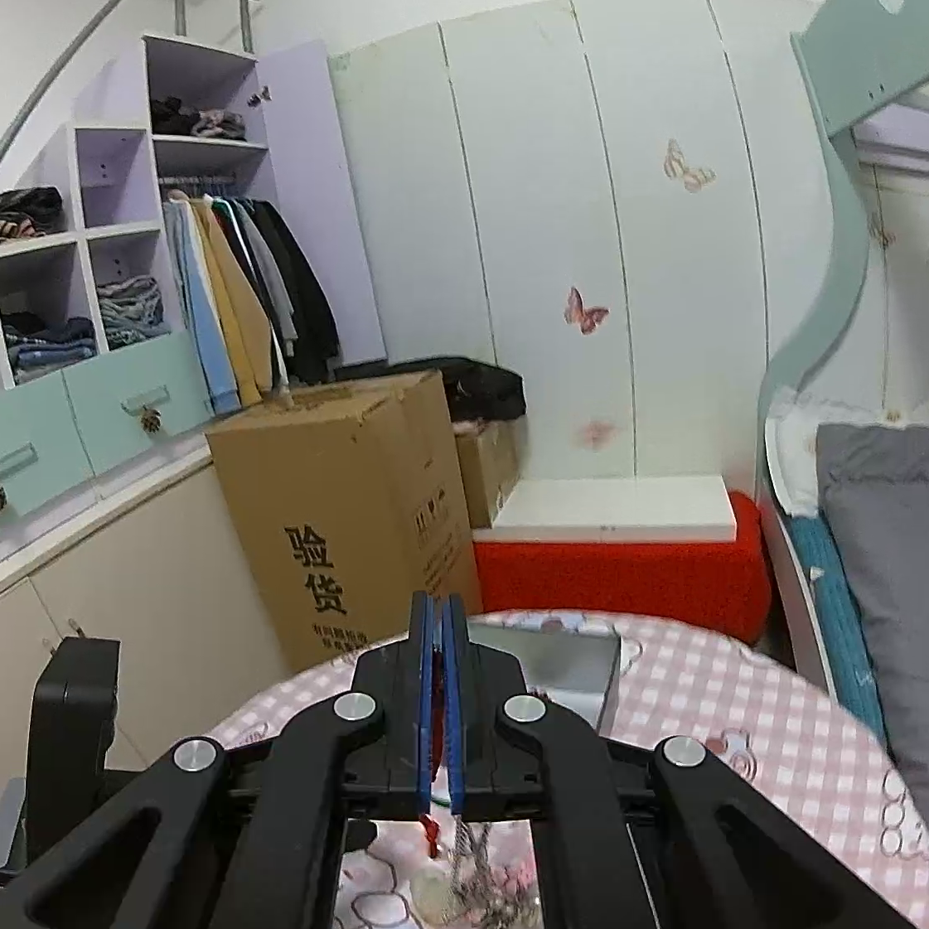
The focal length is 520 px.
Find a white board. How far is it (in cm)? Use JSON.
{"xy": [680, 170], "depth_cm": 104.1}
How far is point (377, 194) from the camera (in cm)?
137.7
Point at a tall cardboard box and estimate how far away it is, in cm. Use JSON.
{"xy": [340, 481], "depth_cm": 93.8}
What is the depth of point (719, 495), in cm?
121.8
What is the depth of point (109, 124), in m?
0.82
